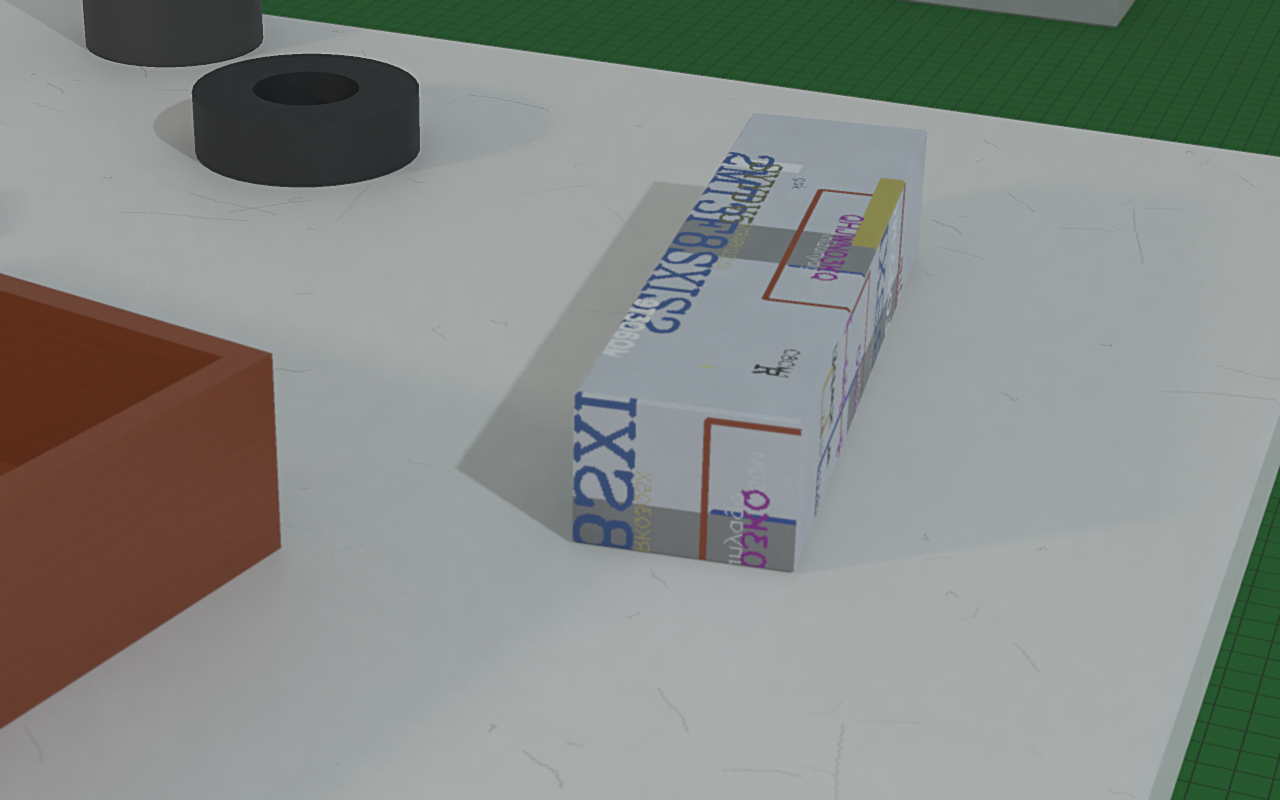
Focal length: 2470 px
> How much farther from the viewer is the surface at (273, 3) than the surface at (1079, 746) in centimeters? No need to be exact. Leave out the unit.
297
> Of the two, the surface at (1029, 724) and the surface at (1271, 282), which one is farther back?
surface at (1271, 282)
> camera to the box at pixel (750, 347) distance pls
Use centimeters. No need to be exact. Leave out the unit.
54
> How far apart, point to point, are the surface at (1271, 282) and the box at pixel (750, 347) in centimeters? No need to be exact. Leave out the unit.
20
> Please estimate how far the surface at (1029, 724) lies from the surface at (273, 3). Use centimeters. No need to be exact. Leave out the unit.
309
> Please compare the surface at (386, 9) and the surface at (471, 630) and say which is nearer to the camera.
surface at (471, 630)
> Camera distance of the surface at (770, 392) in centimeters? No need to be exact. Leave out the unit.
52
